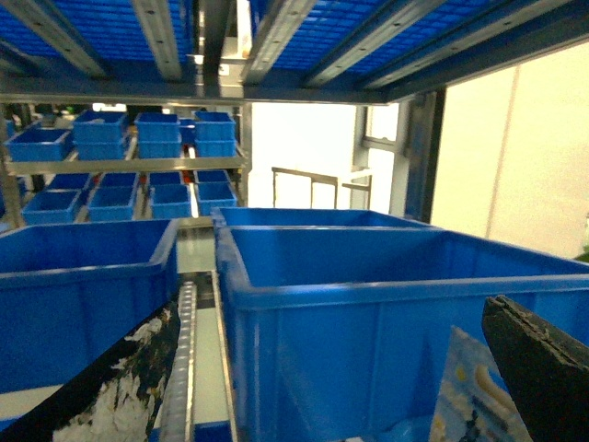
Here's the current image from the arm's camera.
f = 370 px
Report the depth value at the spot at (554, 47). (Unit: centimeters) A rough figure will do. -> 52 centimetres
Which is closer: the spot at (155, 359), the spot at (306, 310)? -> the spot at (155, 359)
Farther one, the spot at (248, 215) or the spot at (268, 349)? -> the spot at (248, 215)
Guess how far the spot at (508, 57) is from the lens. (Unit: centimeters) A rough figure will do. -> 58 centimetres
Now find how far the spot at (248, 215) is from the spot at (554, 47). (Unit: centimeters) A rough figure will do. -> 70 centimetres
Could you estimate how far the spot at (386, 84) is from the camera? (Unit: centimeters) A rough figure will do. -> 89 centimetres
